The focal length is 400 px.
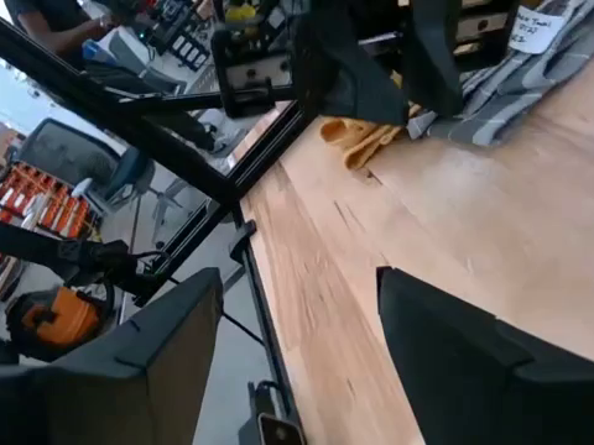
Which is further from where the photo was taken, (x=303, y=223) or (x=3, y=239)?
(x=3, y=239)

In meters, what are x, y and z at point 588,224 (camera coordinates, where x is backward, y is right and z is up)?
(-0.269, 0.184, -0.001)

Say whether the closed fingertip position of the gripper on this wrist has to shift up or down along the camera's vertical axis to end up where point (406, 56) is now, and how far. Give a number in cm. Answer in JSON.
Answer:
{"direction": "up", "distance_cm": 11.3}

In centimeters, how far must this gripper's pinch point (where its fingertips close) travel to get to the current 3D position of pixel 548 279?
22.4

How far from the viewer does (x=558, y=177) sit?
300 mm

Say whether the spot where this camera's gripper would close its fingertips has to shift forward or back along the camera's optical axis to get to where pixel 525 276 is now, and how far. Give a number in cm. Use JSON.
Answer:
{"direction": "forward", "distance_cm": 17.0}

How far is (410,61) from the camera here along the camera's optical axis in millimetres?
228

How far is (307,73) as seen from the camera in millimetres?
228

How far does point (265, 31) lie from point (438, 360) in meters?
0.203

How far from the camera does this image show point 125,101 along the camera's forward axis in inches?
21.50

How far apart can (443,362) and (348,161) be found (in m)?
0.414

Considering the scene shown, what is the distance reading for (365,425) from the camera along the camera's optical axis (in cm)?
30.0

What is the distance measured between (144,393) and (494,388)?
0.171 ft

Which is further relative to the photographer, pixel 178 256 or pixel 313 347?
pixel 178 256

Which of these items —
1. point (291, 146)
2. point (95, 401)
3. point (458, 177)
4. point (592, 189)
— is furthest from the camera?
point (291, 146)

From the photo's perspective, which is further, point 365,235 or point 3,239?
point 3,239

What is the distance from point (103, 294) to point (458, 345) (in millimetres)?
3430

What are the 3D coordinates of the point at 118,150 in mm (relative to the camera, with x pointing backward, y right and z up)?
(-3092, -1421, 576)

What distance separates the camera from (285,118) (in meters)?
0.670

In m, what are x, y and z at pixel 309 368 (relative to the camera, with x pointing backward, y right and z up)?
(-0.367, 0.011, -0.133)

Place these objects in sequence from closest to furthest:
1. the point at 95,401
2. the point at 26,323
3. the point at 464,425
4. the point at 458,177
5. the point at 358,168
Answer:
1. the point at 95,401
2. the point at 464,425
3. the point at 458,177
4. the point at 358,168
5. the point at 26,323

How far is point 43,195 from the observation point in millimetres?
3524

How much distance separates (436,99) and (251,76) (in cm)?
10.6

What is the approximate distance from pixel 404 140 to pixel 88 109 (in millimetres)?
417

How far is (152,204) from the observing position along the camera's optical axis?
3378mm

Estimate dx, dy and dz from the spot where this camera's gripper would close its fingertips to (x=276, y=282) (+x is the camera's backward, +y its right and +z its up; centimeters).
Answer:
(-36.7, -2.6, -5.2)

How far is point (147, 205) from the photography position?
3449 millimetres
